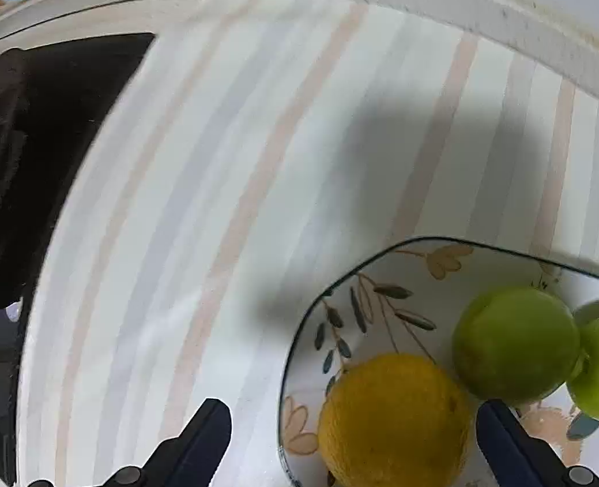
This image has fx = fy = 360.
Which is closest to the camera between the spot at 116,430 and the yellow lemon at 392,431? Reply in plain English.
Of the spot at 116,430 and the yellow lemon at 392,431, the one in front from the camera's view is the yellow lemon at 392,431.
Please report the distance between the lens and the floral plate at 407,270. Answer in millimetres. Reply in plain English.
The camera sees the floral plate at 407,270 at a depth of 155 mm.
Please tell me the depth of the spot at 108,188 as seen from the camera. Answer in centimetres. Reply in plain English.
The spot at 108,188 sits 21.3 cm from the camera.
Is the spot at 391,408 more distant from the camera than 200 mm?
Nope.
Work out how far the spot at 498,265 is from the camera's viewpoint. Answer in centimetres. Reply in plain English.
The distance from the camera to the spot at 498,265 is 14.6 cm.
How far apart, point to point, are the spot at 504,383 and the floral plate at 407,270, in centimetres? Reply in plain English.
The real-world distance between the spot at 504,383 and the floral plate at 407,270 is approximately 6.6 cm.
